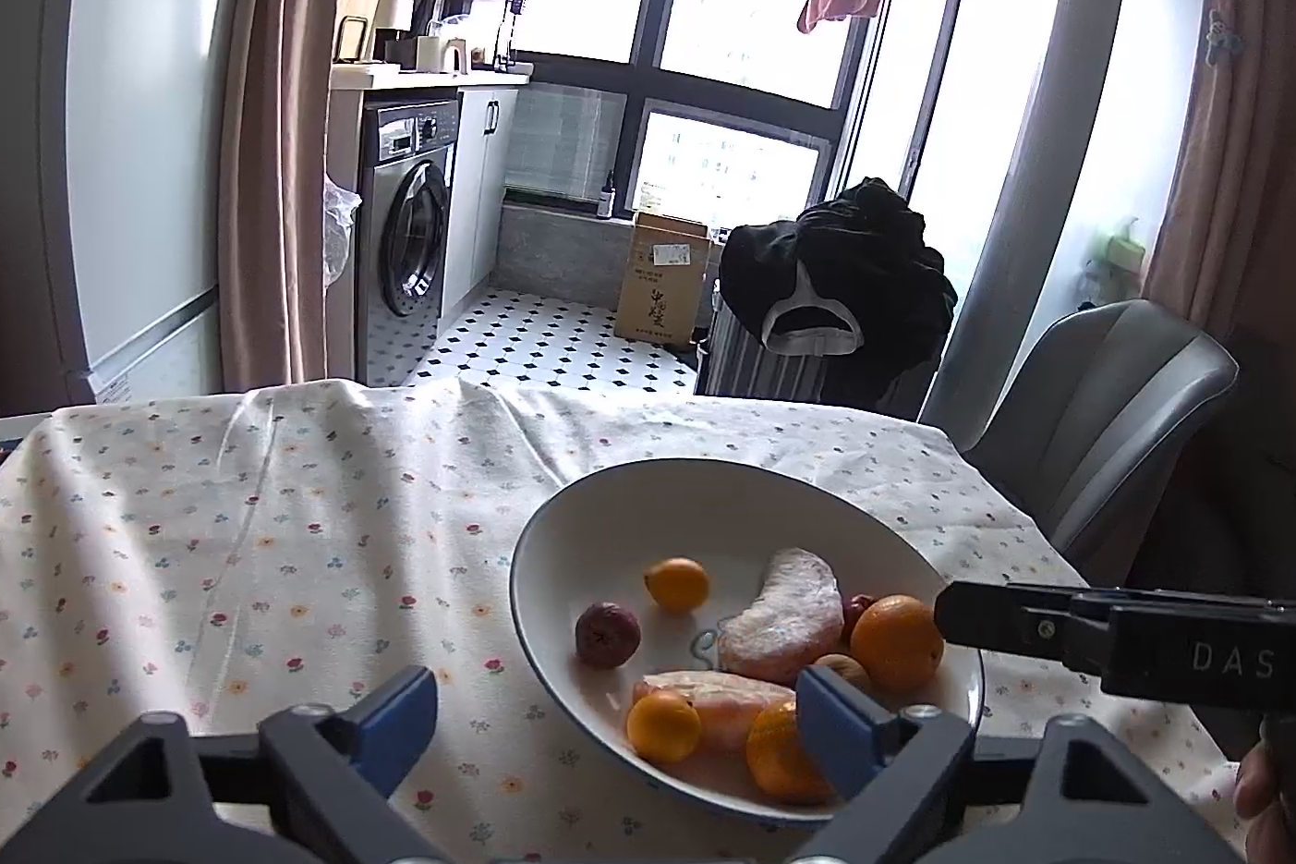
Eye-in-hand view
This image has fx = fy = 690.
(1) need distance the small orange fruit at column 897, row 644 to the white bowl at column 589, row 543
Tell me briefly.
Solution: Around 14.3 centimeters.
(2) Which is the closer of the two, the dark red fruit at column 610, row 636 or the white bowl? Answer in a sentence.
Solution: Pretty sure it's the dark red fruit.
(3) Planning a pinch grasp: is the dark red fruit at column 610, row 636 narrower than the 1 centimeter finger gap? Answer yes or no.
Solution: No.
